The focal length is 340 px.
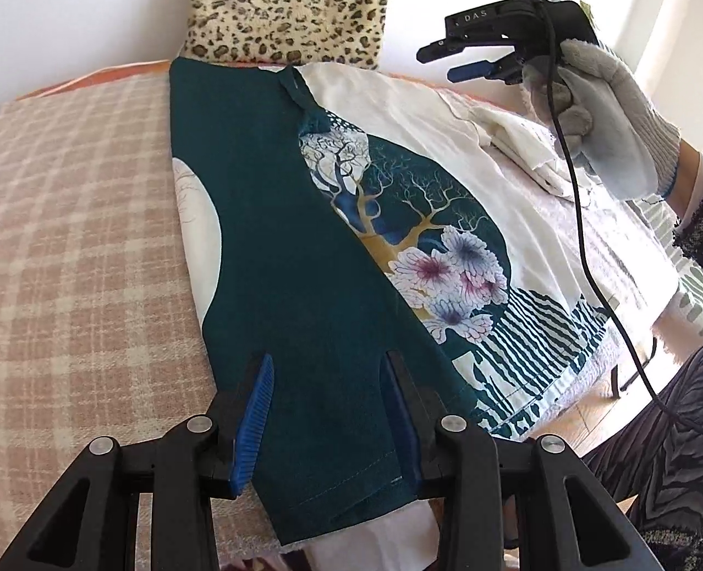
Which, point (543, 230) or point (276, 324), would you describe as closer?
point (276, 324)

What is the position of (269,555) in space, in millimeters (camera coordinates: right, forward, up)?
(-33, 110, -119)

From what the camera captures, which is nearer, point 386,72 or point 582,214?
point 582,214

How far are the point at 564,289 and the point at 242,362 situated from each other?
0.907 ft

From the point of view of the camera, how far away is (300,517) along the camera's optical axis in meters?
0.118

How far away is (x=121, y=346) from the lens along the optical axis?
144 millimetres

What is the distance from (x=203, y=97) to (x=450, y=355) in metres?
0.368

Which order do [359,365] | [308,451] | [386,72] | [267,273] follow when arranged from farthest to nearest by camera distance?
[386,72]
[267,273]
[359,365]
[308,451]

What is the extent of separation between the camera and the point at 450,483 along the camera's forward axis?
0.064m

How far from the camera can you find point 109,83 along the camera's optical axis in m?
0.336

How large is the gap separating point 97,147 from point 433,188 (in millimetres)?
335

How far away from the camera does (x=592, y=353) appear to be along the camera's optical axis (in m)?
0.232

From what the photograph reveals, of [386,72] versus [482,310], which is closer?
[482,310]

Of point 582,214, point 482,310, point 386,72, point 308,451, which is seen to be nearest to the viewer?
point 308,451

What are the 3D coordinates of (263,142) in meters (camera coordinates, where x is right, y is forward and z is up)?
(-0.079, 0.280, 0.130)

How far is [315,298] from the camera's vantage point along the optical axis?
0.624ft

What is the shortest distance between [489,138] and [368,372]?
405 mm

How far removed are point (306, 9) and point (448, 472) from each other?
0.654 meters

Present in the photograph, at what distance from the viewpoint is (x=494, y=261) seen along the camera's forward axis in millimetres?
261

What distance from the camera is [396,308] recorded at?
0.197 metres

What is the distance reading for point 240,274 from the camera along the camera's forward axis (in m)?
0.187

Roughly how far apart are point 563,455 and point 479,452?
0.022 meters

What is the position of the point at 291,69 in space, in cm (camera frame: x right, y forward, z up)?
(-8.4, 41.8, 31.7)
